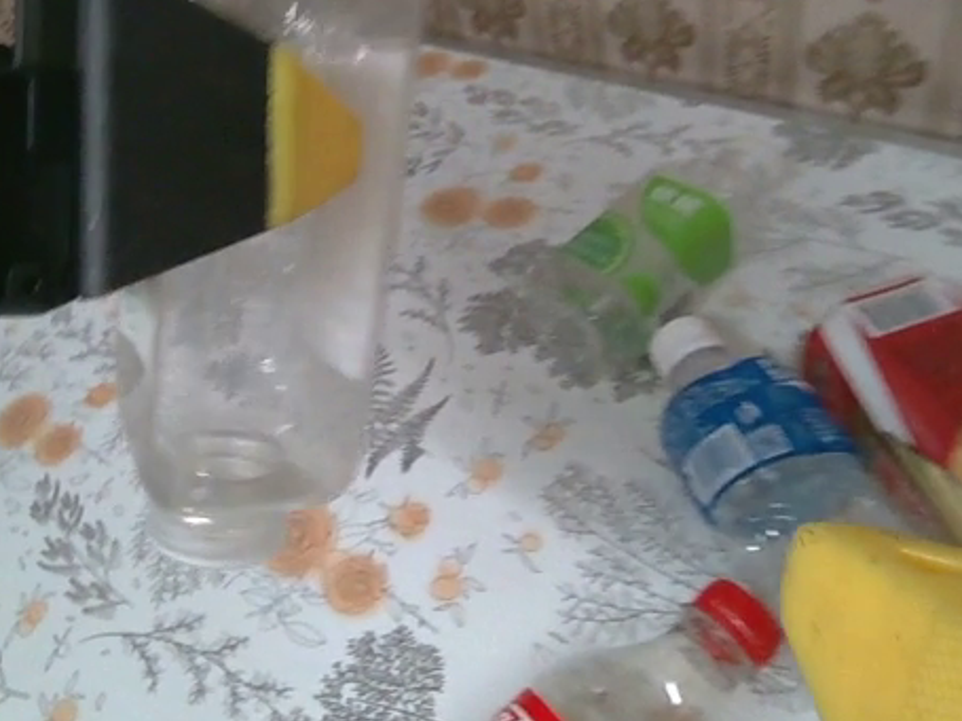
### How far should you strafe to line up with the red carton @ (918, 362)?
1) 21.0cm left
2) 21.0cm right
2) 21.0cm right

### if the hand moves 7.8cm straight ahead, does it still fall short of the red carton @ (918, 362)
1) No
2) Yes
2) Yes

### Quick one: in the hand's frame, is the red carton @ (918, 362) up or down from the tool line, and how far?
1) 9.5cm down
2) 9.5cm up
1) 9.5cm down

